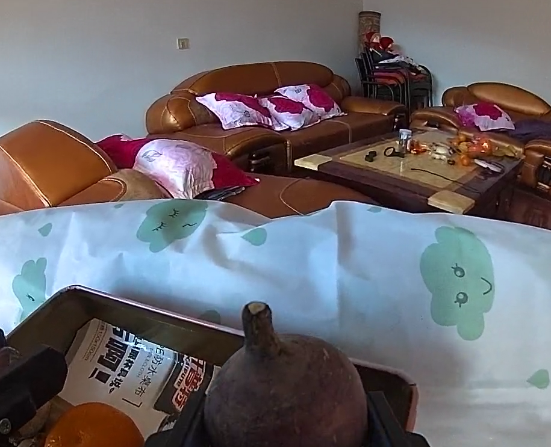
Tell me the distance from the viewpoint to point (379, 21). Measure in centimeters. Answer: 392.6
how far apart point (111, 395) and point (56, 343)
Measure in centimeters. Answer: 4.7
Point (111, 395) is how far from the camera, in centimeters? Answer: 17.1
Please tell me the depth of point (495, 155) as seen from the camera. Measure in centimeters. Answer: 178.8
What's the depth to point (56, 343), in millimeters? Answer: 181
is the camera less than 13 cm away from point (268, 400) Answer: yes
